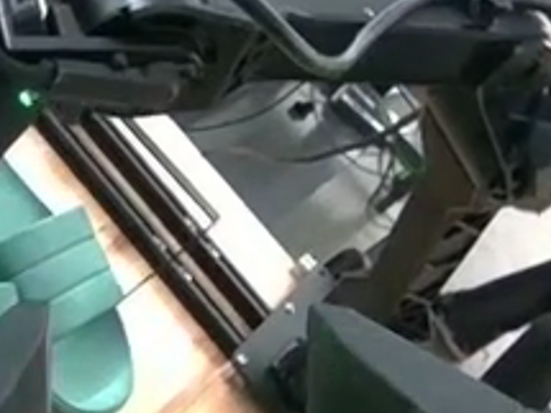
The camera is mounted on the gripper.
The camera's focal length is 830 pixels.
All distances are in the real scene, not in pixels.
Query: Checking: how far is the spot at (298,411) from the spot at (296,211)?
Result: roughly 182.5 cm
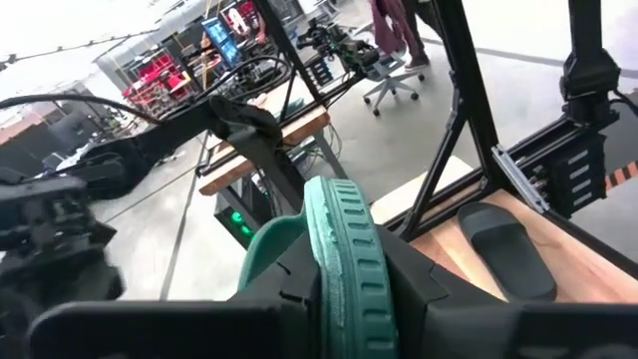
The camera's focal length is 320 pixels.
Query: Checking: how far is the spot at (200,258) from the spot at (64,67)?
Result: roughly 371.6 cm
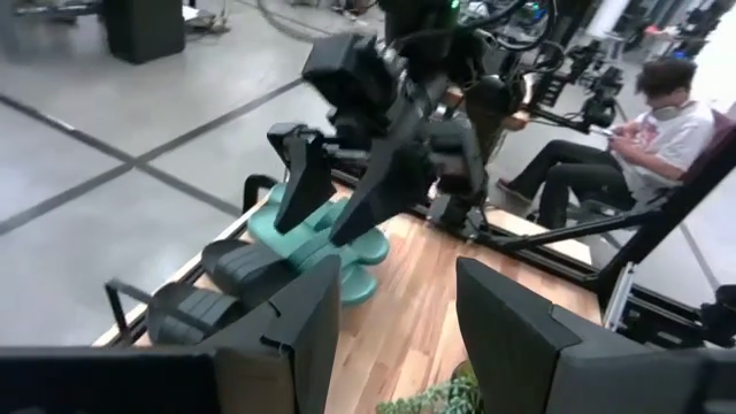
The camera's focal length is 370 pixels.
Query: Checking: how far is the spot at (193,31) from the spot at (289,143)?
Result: roughly 460.3 cm
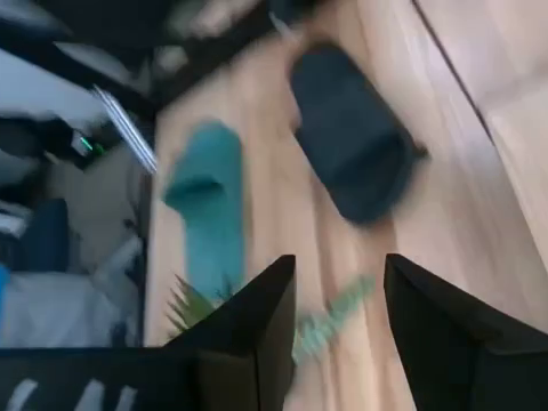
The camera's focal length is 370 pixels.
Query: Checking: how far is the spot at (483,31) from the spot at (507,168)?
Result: roughly 16.7 cm
